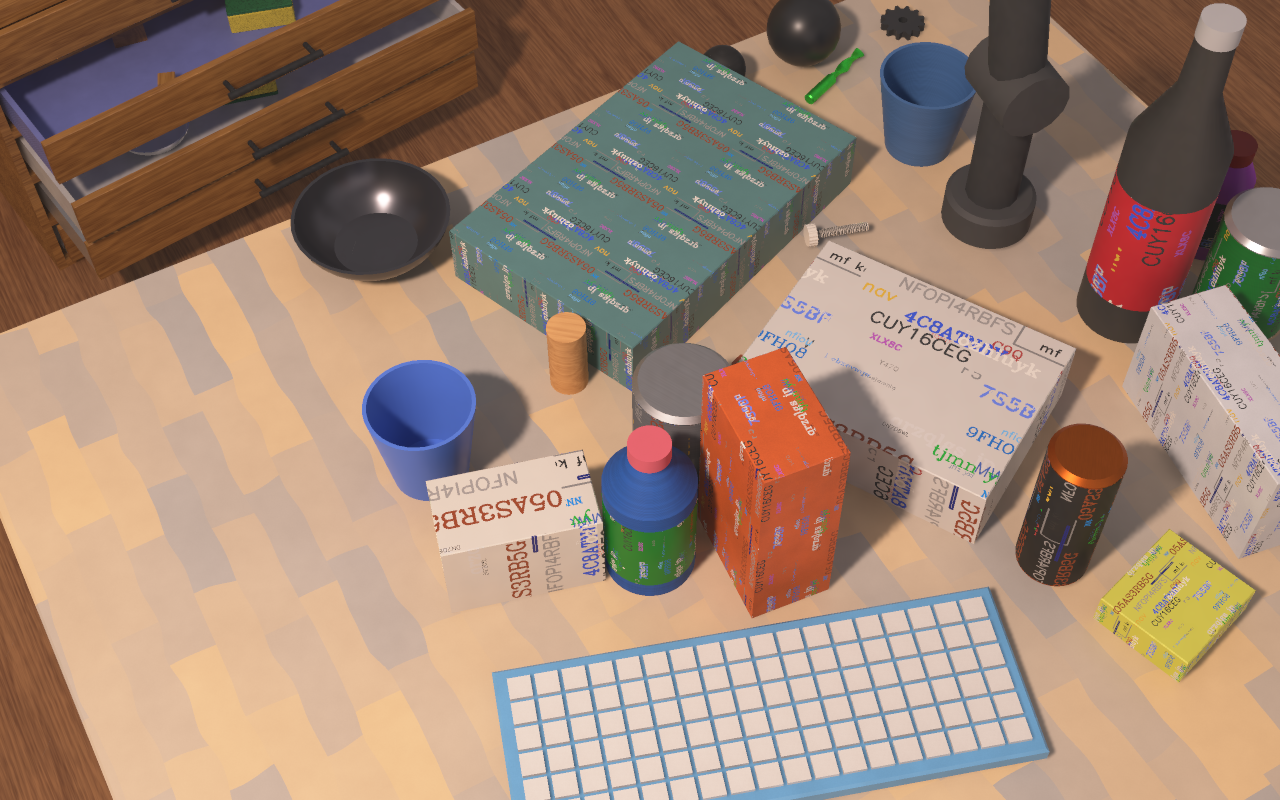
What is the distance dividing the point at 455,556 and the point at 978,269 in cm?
52.5

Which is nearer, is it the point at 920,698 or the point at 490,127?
the point at 920,698

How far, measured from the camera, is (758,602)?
117.2 centimetres

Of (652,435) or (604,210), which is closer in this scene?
(652,435)

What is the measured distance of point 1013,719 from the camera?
1.120 meters

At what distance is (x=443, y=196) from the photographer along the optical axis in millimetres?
1388

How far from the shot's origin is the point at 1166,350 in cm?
122.9

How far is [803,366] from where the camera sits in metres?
1.249

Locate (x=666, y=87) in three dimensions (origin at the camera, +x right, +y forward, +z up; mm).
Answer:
(23, 1439, 270)

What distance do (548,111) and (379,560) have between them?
1.658m

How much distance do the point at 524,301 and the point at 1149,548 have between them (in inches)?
20.27

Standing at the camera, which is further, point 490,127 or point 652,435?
point 490,127

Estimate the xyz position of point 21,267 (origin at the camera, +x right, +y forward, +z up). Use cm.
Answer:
(-95.4, 256.5, 20.4)

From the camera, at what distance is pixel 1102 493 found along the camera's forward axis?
1.103m

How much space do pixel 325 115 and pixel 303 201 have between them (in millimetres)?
1113

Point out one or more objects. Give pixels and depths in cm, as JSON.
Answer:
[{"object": "box", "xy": [1173, 605], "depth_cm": 115.9}]

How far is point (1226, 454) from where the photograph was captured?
3.900ft

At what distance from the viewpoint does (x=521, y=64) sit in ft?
9.303
